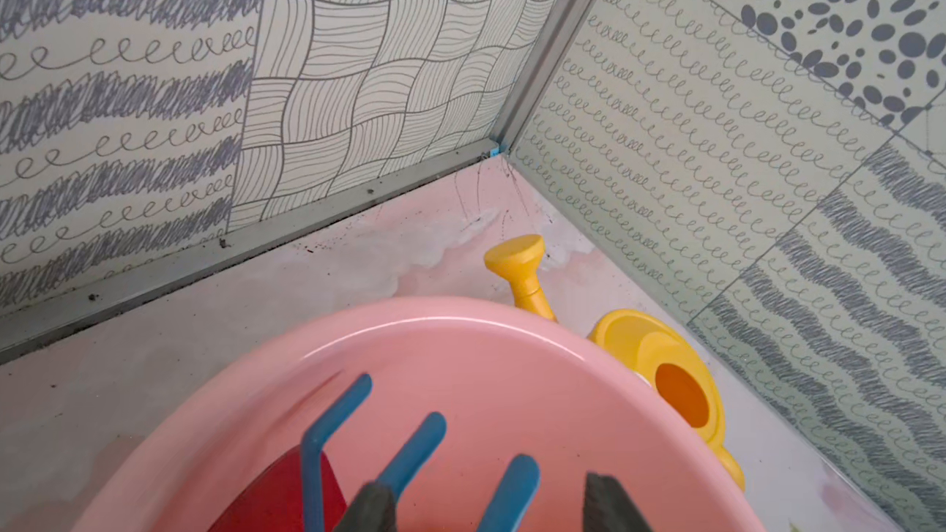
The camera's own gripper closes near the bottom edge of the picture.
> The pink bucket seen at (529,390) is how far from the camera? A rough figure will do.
roughly 20 cm
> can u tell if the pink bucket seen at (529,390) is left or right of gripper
right
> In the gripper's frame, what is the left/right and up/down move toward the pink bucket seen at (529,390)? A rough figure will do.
2 cm to the right, 6 cm down
